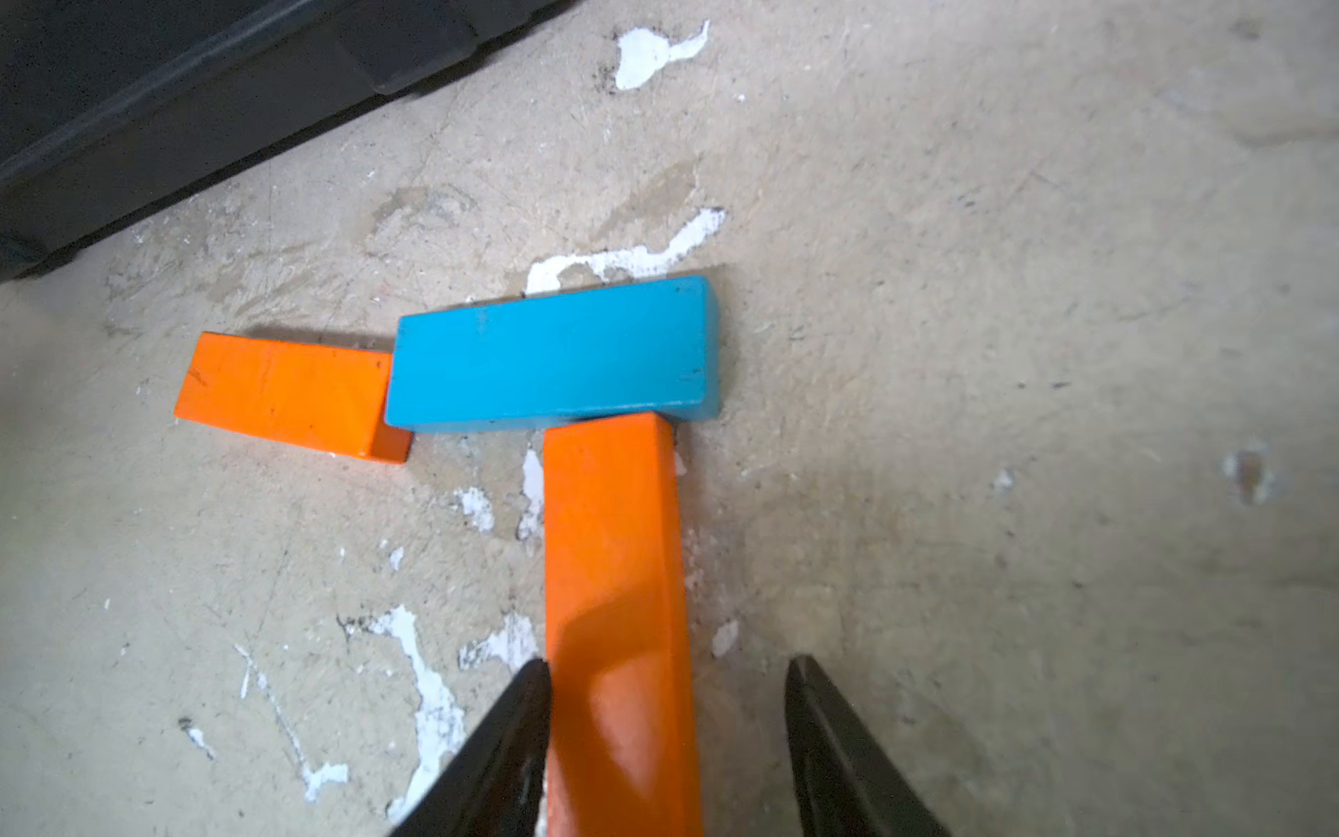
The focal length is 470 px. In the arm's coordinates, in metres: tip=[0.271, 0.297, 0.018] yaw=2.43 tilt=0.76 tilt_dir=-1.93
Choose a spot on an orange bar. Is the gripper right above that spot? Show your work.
Orange bar: at (616, 543)
Spot straight below the gripper: (667, 687)
Error right in the image: about -0.009 m
Error up in the image: about 0.026 m
Image right, in the arm's axes = (cos(yaw), sin(yaw)) = (cos(2.43), sin(2.43)) = (-0.757, 0.653)
Image up, in the arm's axes = (-sin(yaw), cos(yaw)) = (-0.653, -0.757)
Move = error right * image right + error up * image up = -0.009 * (-0.757, 0.653) + 0.026 * (-0.653, -0.757) = (-0.010, -0.026) m
Target = tip + move = (0.271, 0.297) + (-0.010, -0.026) = (0.261, 0.271) m
Distance to move = sqrt((-0.010)^2 + (-0.026)^2) = 0.028 m
Lined up (within 0.02 m)? 0.028 >= 0.02, so no
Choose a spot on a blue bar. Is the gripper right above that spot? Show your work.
Blue bar: at (555, 358)
Spot straight below the gripper: (667, 687)
Error right in the image: about -0.028 m
Error up in the image: about 0.067 m
Image right, in the arm's axes = (cos(yaw), sin(yaw)) = (cos(2.43), sin(2.43)) = (-0.757, 0.653)
Image up, in the arm's axes = (-sin(yaw), cos(yaw)) = (-0.653, -0.757)
Move = error right * image right + error up * image up = -0.028 * (-0.757, 0.653) + 0.067 * (-0.653, -0.757) = (-0.023, -0.069) m
Target = tip + move = (0.271, 0.297) + (-0.023, -0.069) = (0.248, 0.228) m
Distance to move = sqrt((-0.023)^2 + (-0.069)^2) = 0.073 m
Lined up (within 0.02 m)? 0.073 >= 0.02, so no
